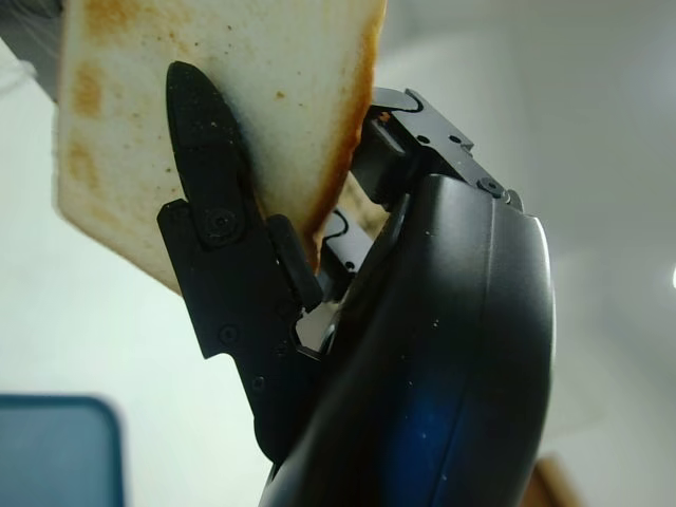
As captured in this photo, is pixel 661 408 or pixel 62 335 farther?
pixel 661 408

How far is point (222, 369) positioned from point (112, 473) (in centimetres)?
22.1

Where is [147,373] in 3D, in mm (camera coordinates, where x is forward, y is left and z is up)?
(355, 202, -140)

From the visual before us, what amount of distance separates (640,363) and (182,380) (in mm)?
2168

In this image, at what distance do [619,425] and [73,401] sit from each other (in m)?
2.250

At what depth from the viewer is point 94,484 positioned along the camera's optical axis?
0.255 metres

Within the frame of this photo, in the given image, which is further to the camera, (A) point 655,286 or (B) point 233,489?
(A) point 655,286

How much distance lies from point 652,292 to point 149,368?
7.256ft

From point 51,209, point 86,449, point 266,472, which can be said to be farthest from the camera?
point 266,472

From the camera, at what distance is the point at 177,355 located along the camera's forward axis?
41.1 cm

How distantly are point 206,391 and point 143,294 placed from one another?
0.159m

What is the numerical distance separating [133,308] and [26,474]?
184mm

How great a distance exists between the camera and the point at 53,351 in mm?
272

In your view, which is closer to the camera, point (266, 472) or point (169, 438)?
point (169, 438)

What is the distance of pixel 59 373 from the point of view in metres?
0.269

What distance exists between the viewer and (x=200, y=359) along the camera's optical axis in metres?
0.450

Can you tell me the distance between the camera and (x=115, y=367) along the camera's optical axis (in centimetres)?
32.2

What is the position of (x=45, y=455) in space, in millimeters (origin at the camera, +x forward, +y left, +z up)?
(232, 213, -157)

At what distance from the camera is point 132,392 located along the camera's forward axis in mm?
327

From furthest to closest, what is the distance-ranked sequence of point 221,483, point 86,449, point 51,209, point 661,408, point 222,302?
point 661,408
point 221,483
point 51,209
point 86,449
point 222,302

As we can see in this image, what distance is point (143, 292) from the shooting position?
402mm

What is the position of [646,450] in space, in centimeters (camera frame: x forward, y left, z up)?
(149.0, -158.8, -100.3)

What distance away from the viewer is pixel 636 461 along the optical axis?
1486 millimetres
